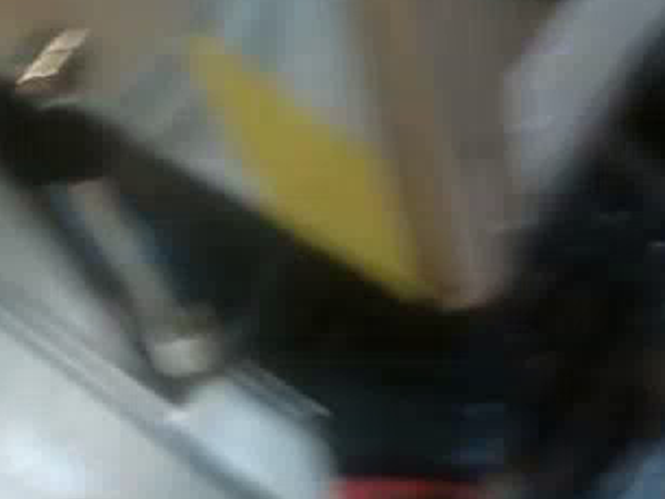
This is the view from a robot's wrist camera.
> In this image, is the spot at <343, 205> over 90 mm away from the camera? Yes or no?
Yes
> How long would a straight line from the spot at <343, 205> to the spot at <365, 33> be?
Roughly 37 mm.
> Do you think the spot at <40, 153> or the spot at <35, 273> is closer to the camera?
The spot at <40, 153> is nearer.
> The spot at <360, 31> to the spot at <35, 273>, how far?
Somewhere around 252 mm.
> What's the spatial distance between the spot at <155, 101> and the spot at <589, 46>?
55 mm or so.
> Farther one, the spot at <589, 46> or the spot at <360, 31>?
Looks like the spot at <589, 46>.
> Is the spot at <365, 33> nearer the camera than the spot at <155, 101> is? Yes or no?
Yes
